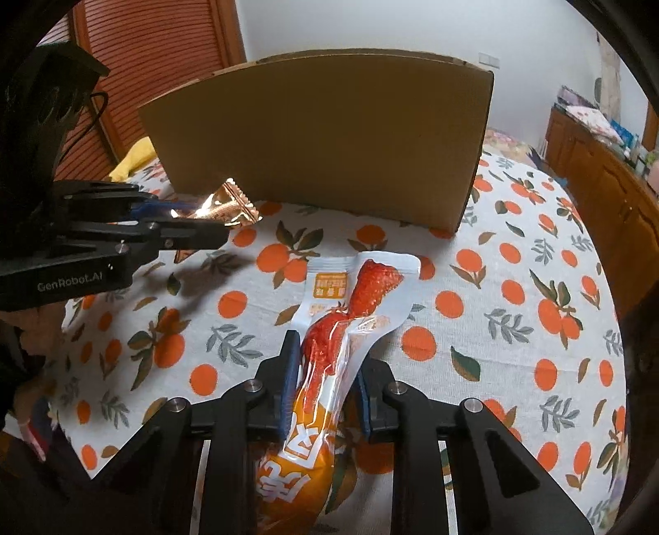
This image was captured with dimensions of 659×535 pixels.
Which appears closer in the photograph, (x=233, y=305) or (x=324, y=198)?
(x=233, y=305)

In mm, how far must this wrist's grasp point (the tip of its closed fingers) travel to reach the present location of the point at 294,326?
18

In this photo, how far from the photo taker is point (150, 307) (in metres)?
0.159

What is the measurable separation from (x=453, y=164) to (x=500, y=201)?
11.6 centimetres

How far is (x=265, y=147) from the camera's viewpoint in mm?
172

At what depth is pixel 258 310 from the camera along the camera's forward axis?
151 mm

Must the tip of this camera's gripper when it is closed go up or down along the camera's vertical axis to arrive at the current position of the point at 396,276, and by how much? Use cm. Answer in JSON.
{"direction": "up", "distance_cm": 3.5}

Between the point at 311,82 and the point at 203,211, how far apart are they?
10.4cm

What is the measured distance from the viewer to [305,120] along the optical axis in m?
0.143

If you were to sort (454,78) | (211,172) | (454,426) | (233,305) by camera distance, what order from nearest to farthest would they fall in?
(454,426) < (454,78) < (233,305) < (211,172)

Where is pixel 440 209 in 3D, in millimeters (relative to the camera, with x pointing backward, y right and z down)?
(-161, 83, -45)

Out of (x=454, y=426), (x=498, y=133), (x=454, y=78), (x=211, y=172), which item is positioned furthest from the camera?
(x=498, y=133)

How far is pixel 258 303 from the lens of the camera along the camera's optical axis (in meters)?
0.153

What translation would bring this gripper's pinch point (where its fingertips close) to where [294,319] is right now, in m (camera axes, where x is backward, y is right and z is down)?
(-0.004, -0.016, -0.012)

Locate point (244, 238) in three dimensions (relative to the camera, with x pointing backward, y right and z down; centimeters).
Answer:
(-19.3, -6.2, -2.7)

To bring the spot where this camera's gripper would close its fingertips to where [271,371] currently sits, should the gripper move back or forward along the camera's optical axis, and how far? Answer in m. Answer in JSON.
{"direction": "back", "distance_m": 0.040}

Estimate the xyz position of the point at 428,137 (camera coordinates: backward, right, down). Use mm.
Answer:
(-124, 62, -79)

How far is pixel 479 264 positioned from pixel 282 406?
15.6cm

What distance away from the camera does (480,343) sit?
12.0 centimetres

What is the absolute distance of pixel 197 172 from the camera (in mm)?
221

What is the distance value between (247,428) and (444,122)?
6.52 inches

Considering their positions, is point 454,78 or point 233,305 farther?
point 233,305

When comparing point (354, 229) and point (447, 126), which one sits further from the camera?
point (354, 229)

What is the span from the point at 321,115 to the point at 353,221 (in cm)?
8.5

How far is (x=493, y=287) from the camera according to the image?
0.142 metres

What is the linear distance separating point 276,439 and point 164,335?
0.122 meters

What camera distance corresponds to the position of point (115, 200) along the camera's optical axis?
0.122 metres
